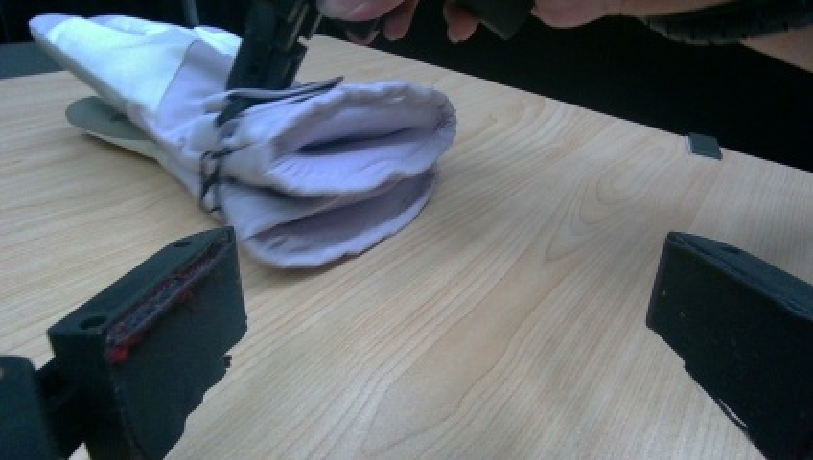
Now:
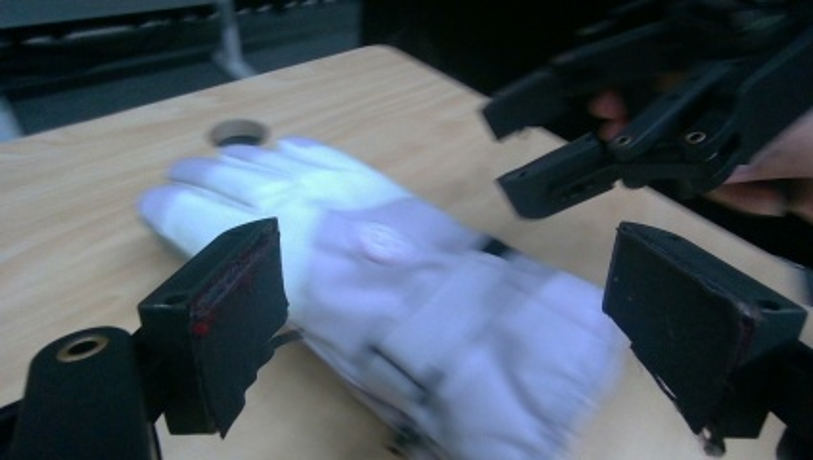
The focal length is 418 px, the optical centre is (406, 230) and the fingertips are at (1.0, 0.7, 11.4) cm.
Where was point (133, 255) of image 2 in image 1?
[45, 140]
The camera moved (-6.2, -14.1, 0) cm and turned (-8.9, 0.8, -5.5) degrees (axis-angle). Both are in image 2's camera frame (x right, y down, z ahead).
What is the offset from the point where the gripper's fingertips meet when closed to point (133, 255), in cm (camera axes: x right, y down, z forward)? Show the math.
In image 1: (45, 140)
Lens distortion: small
With the camera's turn undone = (45, 140) rotated by (8.9, -0.8, 5.5) degrees = (29, 30)
Disparity in y = 30 - 255 = -225 px
Pixels from centre = 30 - 230 = -200 px
Depth = (focal length × move down - pixels from centre × move ahead) / disparity = (418 × (-14.1) - (-200) × 0) / (-225) = (-5893.8 - 0) / (-225) = -5893.8 / (-225) = 26.2 cm
Right of the camera ≈ -17.3 cm
Down from the camera ≈ 1.6 cm
Offset = (right, down, depth) - fingertips = (-17.3, 1.6, 26.2) - (1.0, 0.7, 11.4) = (-18.3, 0.9, 14.8) cm
Between the fingers? no
